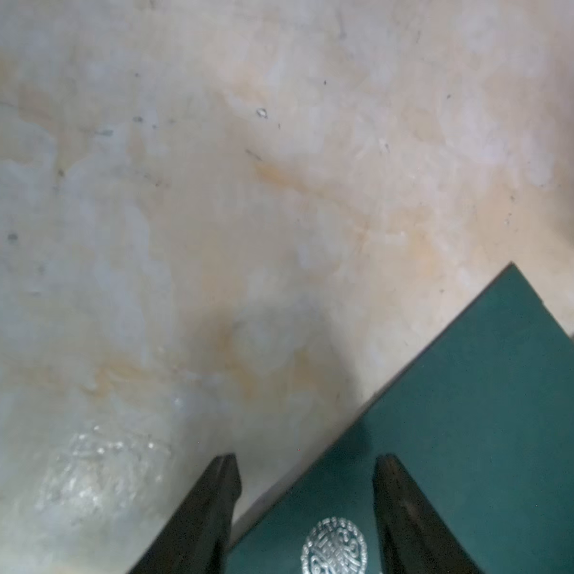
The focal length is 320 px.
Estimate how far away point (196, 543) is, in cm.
6.0
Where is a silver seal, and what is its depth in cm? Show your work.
Position in the image: (334, 547)
Endpoints: (303, 545), (367, 545)
Apparent size = 367 - 303 = 64 px
Actual size ≈ 2.0 cm
Depth = focal length × actual size / apparent size = 320 × 2.0 / 64 = 10.0 cm
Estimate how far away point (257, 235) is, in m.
0.10
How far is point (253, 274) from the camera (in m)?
0.10
